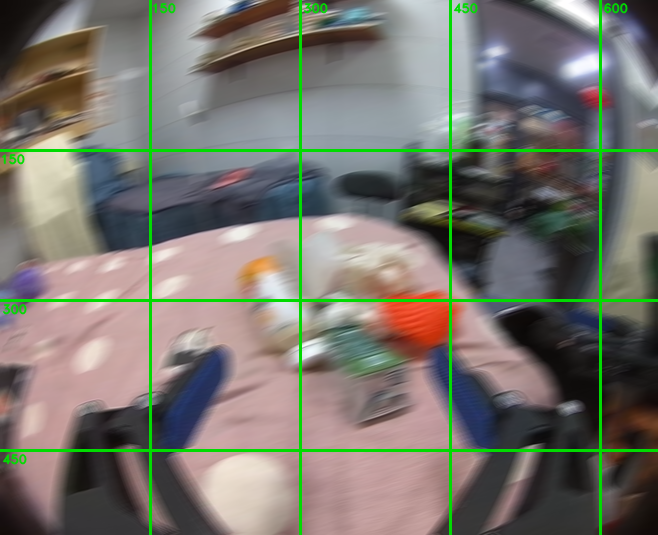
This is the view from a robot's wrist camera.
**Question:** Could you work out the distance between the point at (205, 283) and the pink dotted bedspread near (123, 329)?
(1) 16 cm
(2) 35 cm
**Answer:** (1)

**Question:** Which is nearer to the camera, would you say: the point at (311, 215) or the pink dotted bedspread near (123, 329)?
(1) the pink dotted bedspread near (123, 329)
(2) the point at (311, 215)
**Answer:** (1)

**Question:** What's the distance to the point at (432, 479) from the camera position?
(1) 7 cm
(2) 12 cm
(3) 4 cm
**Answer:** (2)

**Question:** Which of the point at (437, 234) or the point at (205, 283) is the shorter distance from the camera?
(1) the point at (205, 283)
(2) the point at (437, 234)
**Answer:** (1)

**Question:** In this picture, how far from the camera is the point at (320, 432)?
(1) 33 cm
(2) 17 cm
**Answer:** (2)

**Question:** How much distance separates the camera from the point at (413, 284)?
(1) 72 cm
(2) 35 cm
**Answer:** (2)

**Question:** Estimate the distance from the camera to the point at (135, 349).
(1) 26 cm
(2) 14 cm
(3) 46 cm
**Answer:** (1)

